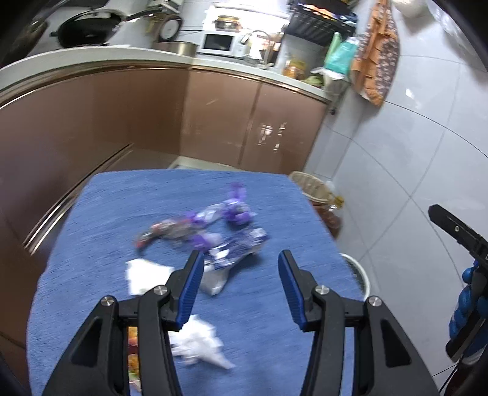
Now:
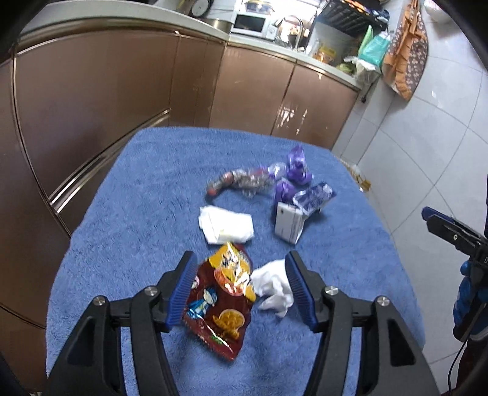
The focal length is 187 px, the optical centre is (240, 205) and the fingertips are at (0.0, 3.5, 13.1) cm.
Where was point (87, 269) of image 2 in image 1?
[49, 309]
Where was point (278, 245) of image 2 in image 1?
[199, 296]
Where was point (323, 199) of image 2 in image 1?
[250, 246]
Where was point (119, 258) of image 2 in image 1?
[70, 302]
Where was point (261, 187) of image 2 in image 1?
[190, 234]
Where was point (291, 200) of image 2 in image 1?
[209, 253]
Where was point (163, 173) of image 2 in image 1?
[106, 223]
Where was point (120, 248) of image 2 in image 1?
[70, 294]
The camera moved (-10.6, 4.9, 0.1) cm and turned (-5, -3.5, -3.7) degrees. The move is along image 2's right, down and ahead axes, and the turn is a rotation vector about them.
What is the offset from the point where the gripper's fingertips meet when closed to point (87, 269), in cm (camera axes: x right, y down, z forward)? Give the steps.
In image 1: (49, 309)
Lens distortion: too large to triangulate
Depth ≈ 16.0 cm
Right of the camera ≈ -18.7 cm
Down from the camera ≈ 7.8 cm
Offset = (right, down, depth) - fingertips = (-18.7, 7.8, 16.0) - (0.0, 3.5, 13.1) = (-18.7, 4.3, 2.9) cm
Between the fingers? no
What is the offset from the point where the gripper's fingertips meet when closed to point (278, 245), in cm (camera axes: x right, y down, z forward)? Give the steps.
In image 1: (199, 296)
Lens distortion: too large to triangulate
Depth ≈ 25.8 cm
Right of the camera ≈ 5.3 cm
Down from the camera ≈ 5.8 cm
Offset = (right, down, depth) - fingertips = (5.3, 5.8, 25.8) - (0.0, 3.5, 13.1) = (5.3, 2.3, 12.7) cm
Between the fingers? no
